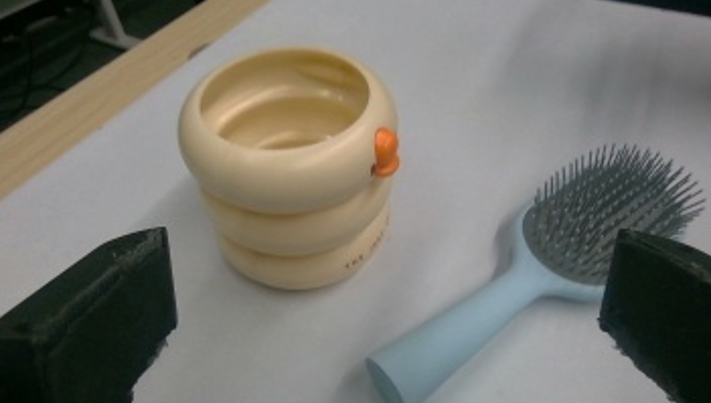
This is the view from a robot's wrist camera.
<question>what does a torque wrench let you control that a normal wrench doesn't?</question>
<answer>How tight the bolt gets</answer>
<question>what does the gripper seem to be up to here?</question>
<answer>Probably reaching to pick something up off the table</answer>
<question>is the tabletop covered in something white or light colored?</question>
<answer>Yes, it looks whitish.</answer>
<question>i need the depth for the cream cup located at (288, 163)
Report lengths in inches.</question>
<answer>~6.9 inches</answer>
<question>At what distance from the camera does the surface at (106, 365) appear (inches)?</question>
<answer>~2.5 inches</answer>
<question>Distance of the cream cup located at (288, 163) relative to the hairbrush located at (568, 246) (inches)?</question>
<answer>~6.2 inches</answer>
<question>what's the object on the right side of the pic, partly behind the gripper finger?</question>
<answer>It's a light blue hairbrush with dark bristles.</answer>
